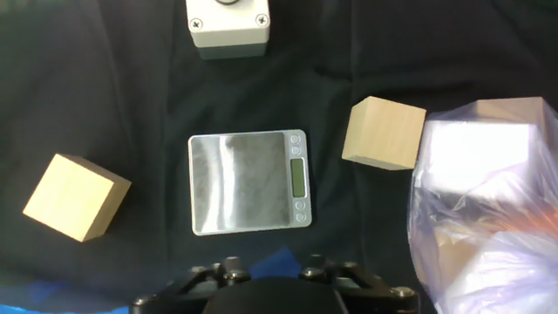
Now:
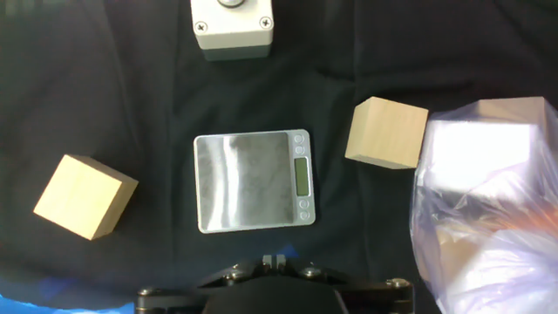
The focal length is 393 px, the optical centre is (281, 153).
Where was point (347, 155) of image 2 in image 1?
[344, 156]
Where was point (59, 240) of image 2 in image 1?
[50, 242]
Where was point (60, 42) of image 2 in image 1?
[53, 40]
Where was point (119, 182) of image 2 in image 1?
[112, 183]
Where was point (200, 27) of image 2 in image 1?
[196, 24]
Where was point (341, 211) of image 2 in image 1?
[338, 212]
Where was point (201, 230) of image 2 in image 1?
[195, 232]
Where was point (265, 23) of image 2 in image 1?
[261, 20]
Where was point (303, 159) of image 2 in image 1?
[300, 160]
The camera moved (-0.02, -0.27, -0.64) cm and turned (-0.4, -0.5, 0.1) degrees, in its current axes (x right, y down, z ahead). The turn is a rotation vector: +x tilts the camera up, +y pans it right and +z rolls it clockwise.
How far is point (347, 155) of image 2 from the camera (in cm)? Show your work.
Same point in image 1: (344, 156)
Lens distortion: small
Corrected for the turn = (344, 156) rotated by (0.4, 0.5, -0.1) degrees = (348, 153)
Shift in y = 153 - 155 = -2 px, too small to triangulate
Estimated depth: about 43.5 cm
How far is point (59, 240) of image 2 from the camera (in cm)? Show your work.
Same point in image 1: (50, 242)
Lens distortion: small
Corrected for the turn = (50, 242) rotated by (0.4, 0.5, -0.1) degrees = (55, 239)
Shift in x = 55 - 59 = -4 px, too small to triangulate
Estimated depth: about 41.3 cm
